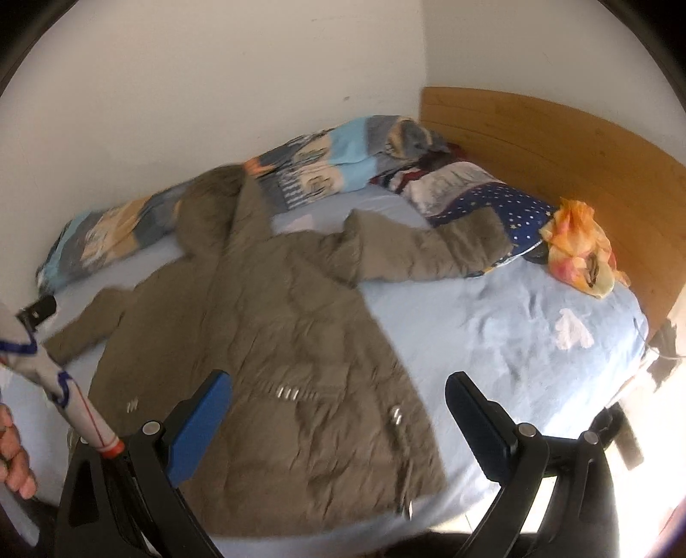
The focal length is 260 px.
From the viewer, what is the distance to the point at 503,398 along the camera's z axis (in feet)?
0.998

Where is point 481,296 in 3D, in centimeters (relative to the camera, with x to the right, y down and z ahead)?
(27.9, 0.0, 46.1)

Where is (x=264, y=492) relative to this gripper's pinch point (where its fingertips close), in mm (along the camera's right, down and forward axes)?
(-78, 169, 84)

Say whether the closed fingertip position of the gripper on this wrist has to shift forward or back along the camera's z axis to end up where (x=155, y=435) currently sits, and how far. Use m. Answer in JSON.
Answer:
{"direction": "back", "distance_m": 0.069}

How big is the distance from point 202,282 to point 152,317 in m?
0.133

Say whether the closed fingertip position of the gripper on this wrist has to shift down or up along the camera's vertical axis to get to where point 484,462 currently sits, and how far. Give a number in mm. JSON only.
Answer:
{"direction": "down", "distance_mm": 22}

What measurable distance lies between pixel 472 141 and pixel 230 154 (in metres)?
1.102

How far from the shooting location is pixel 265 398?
0.984 ft

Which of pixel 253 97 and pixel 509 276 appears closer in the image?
pixel 509 276

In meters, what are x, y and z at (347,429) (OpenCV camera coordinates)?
(0.010, 0.147, 0.268)

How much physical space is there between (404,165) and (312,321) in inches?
29.77

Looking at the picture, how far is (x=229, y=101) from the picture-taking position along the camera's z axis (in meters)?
0.896

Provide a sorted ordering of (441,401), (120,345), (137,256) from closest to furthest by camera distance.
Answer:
1. (441,401)
2. (120,345)
3. (137,256)

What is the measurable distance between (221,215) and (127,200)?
0.891 m

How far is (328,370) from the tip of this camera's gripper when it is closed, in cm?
20.3

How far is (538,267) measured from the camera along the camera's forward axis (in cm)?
51.0

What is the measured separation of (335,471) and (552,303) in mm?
520

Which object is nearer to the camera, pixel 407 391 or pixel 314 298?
pixel 407 391

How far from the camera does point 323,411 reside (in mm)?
286

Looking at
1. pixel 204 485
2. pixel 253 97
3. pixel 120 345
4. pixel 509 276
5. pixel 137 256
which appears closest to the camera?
pixel 204 485

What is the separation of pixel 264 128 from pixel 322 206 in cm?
61.6

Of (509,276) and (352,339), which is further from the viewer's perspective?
(509,276)

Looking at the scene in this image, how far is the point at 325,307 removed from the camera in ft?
1.356

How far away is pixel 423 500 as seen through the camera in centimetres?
22.6

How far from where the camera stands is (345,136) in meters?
0.787

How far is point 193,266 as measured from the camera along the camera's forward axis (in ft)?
1.811

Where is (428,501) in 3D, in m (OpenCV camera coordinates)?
(0.104, 0.235, 0.223)
